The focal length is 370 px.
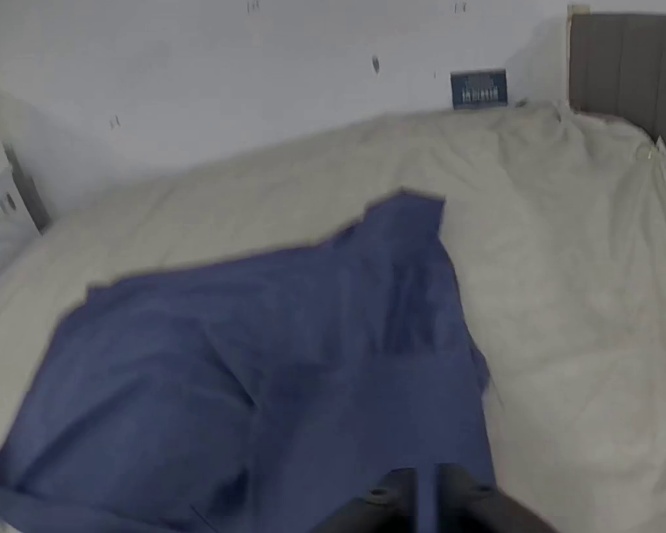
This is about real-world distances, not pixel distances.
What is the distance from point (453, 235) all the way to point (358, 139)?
1.818 feet

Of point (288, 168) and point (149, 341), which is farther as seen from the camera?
point (288, 168)

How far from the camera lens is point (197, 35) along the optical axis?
1.047 meters

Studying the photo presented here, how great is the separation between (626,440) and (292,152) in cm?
93.9

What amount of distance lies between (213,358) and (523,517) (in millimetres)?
356

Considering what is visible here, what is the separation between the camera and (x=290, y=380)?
318mm

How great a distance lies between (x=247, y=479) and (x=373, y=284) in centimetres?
22.3

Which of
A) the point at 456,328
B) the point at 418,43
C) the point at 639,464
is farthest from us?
the point at 418,43

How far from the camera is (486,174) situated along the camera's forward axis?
548mm

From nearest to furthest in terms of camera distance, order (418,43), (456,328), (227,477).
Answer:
(227,477), (456,328), (418,43)

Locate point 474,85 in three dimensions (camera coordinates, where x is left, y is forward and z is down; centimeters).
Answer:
(-41.1, 102.9, -58.5)

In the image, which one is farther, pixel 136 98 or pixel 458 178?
pixel 136 98

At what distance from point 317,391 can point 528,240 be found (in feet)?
0.954

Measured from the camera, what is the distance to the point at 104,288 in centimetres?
59.7

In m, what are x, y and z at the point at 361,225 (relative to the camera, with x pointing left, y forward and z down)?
(-0.035, 0.457, -0.051)

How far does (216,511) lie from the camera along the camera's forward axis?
0.782ft

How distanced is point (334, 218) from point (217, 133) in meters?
0.886

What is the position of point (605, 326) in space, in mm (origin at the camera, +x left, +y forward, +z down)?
(-242, 266, 51)

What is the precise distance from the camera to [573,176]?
47.8 cm

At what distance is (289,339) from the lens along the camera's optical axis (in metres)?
0.366

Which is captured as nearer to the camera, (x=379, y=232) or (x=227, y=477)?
(x=227, y=477)

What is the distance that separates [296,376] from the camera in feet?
1.052

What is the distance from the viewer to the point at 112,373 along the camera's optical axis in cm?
41.2
